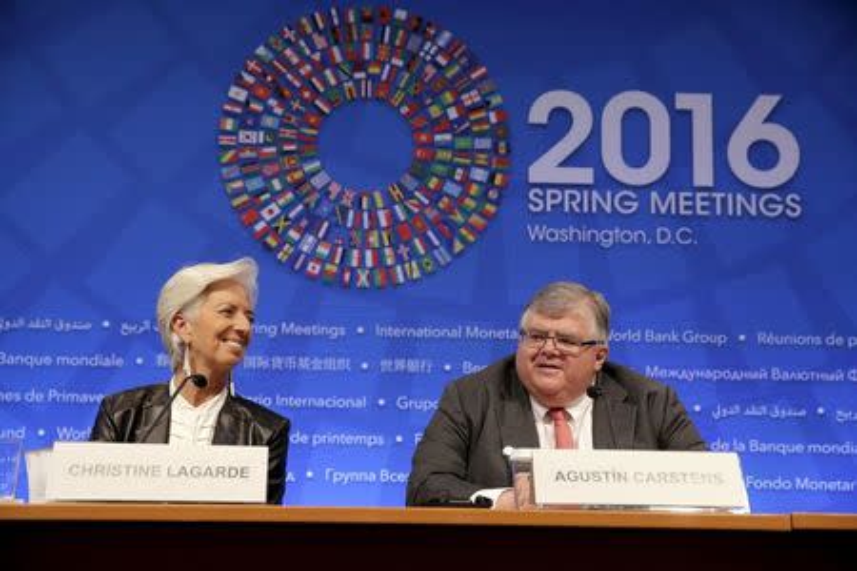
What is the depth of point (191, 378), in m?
6.546
